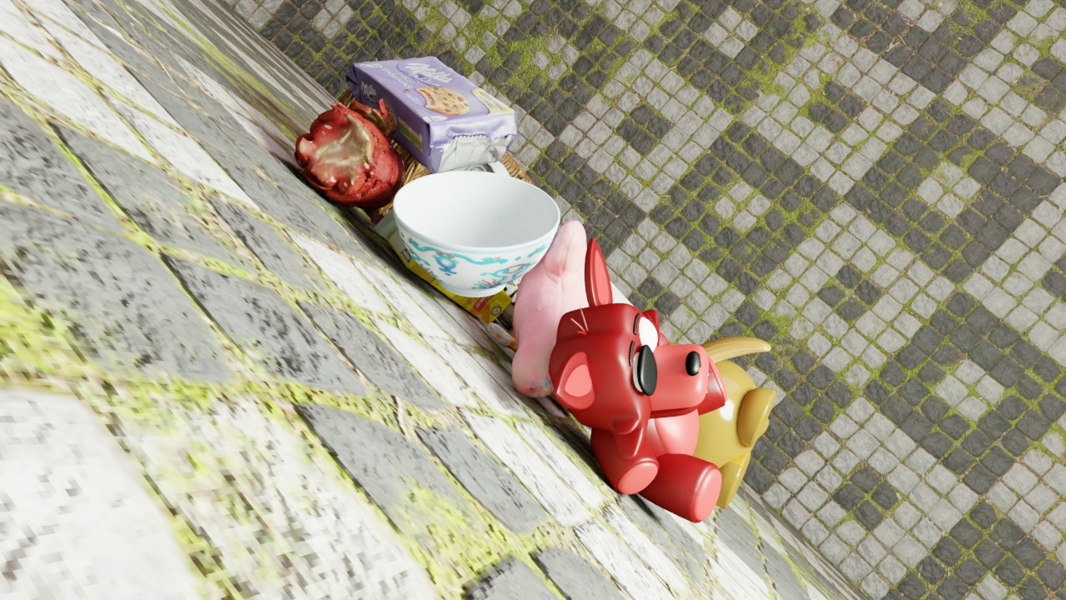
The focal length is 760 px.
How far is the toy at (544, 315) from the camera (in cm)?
70.5
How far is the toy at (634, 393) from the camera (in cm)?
60.8
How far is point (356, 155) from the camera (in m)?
0.65
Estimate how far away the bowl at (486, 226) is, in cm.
68.1
